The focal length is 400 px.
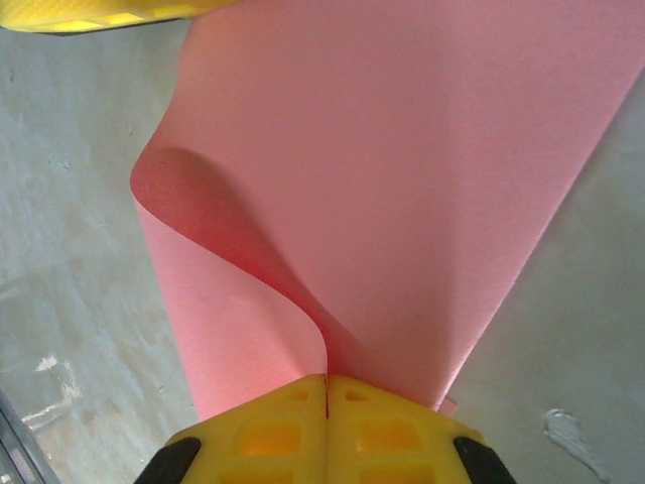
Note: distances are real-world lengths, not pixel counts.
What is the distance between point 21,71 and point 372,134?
17.2 centimetres

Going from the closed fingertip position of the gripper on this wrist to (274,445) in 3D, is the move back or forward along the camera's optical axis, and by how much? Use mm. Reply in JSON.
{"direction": "back", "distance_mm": 26}

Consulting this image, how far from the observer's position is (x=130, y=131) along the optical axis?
0.127 m

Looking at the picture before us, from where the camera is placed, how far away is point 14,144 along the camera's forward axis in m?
0.182

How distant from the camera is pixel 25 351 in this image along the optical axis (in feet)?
0.711

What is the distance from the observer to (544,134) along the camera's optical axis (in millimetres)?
62

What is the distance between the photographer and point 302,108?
8.6 centimetres

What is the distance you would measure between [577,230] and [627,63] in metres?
0.024

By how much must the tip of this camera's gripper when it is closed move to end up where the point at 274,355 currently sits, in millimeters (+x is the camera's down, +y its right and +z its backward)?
(-8, -13, -7)

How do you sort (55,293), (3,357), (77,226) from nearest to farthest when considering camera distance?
(77,226) < (55,293) < (3,357)

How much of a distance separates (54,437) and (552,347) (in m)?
0.247

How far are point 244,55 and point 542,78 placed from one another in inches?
2.53

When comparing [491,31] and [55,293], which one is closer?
[491,31]

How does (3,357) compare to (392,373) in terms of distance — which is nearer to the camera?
(392,373)

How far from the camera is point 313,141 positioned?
0.086 meters

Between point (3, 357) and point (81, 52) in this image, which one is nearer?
point (81, 52)

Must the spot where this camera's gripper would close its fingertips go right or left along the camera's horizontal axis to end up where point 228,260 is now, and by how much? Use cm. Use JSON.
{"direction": "left", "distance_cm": 2.6}

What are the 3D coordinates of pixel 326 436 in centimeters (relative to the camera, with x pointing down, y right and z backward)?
(3.1, 0.1, -6.4)

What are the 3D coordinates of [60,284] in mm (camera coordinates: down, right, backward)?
(17, -118, -177)

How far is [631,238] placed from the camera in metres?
0.058

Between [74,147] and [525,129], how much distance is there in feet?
0.511

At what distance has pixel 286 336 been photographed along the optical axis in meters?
0.098

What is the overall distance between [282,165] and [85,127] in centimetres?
9.7

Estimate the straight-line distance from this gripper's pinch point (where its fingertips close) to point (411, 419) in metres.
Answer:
0.029

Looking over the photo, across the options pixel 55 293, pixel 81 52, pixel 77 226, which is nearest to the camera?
pixel 81 52

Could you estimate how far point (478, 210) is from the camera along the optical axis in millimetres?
69

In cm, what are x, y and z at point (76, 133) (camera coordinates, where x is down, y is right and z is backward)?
(-4.2, -9.3, -14.8)
